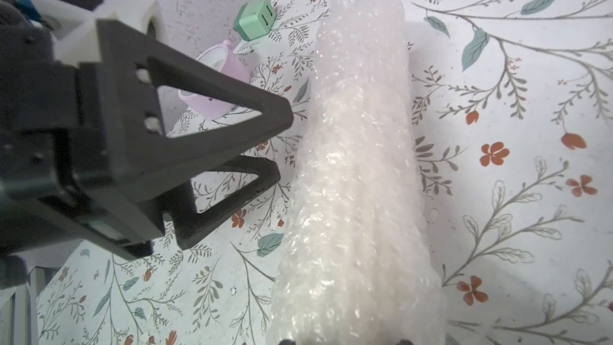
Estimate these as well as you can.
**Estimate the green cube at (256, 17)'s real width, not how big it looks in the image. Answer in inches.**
About 2.4 in.

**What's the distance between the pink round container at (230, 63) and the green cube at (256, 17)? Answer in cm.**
About 8.7 cm.

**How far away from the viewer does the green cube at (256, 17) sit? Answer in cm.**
About 34.7 cm.

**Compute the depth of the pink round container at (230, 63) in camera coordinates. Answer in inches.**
About 12.1 in.

